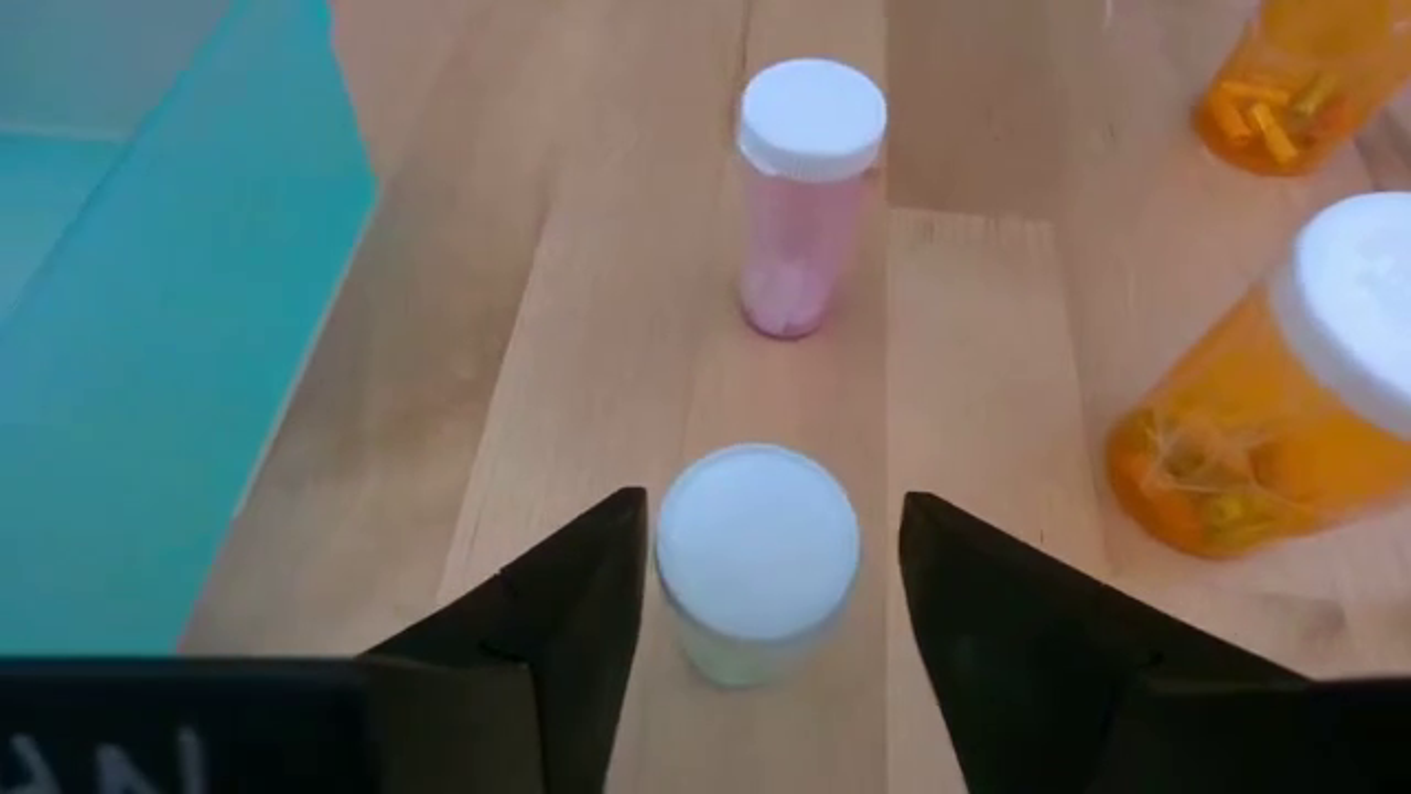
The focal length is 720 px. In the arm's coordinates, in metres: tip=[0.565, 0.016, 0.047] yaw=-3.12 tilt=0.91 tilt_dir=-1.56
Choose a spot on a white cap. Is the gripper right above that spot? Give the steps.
White cap: pixel (761, 561)
Where the gripper would land: (778, 529)
Error right in the image ~ -0.004 m
Error up in the image ~ -0.011 m
Image right, in the arm's axes = (cos(yaw), sin(yaw)) = (cos(-3.12), sin(-3.12)) = (-1.000, -0.022)
Image up, in the arm's axes = (-sin(yaw), cos(yaw)) = (0.022, -1.000)
Move = error right * image right + error up * image up = -0.004 * (-1.000, -0.022) + (-0.011) * (0.022, -1.000) = (0.004, 0.011) m
Goal = tip + move = (0.565, 0.016) + (0.004, 0.011) = (0.569, 0.027) m
Length of the move = sqrt(0.004**2 + 0.011**2) = 0.012 m
Lined up (within 0.02 m)? 0.012 < 0.02, so yes
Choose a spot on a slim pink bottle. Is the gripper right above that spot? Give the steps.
Slim pink bottle: pixel (805, 195)
Where the gripper would land: (778, 529)
Error right in the image ~ 0.007 m
Error up in the image ~ 0.064 m
Image right, in the arm's axes = (cos(yaw), sin(yaw)) = (cos(-3.12), sin(-3.12)) = (-1.000, -0.022)
Image up, in the arm's axes = (-sin(yaw), cos(yaw)) = (0.022, -1.000)
Move = error right * image right + error up * image up = 0.007 * (-1.000, -0.022) + 0.064 * (0.022, -1.000) = (-0.006, -0.064) m
Goal = tip + move = (0.565, 0.016) + (-0.006, -0.064) = (0.559, -0.048) m
Length of the move = sqrt((-0.006)**2 + (-0.064)**2) = 0.064 m
Lined up (within 0.02 m)? 0.064 >= 0.02, so no
